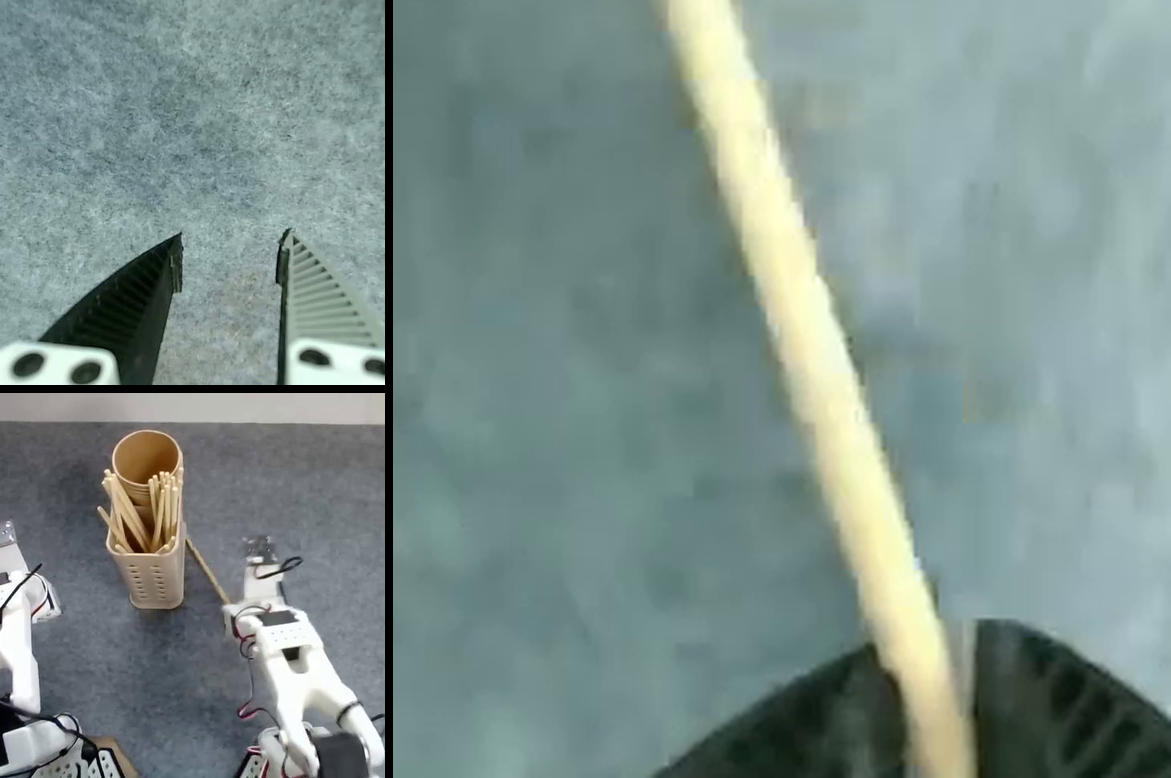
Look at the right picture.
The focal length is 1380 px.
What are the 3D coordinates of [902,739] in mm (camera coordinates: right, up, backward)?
(11, -31, -123)

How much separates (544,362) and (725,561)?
0.029m

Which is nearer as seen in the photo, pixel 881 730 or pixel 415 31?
pixel 881 730

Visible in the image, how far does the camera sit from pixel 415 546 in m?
0.161

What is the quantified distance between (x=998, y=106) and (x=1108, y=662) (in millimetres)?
61

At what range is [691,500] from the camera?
15.4 centimetres

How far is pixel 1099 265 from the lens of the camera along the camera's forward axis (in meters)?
0.144

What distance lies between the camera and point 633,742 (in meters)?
0.155

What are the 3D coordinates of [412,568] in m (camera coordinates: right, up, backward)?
(-0.039, -0.020, -0.161)

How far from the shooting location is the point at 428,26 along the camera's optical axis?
6.47 inches

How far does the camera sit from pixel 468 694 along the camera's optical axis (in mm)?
159

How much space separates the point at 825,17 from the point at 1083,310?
0.042 m

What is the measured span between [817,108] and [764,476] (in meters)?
0.040

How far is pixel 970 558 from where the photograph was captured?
0.147 meters

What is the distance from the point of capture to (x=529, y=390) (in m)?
0.158

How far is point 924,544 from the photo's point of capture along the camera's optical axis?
0.149 meters

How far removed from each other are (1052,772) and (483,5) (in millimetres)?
106

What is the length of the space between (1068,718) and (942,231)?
0.185ft

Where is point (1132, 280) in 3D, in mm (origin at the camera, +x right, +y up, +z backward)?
(37, 12, -143)
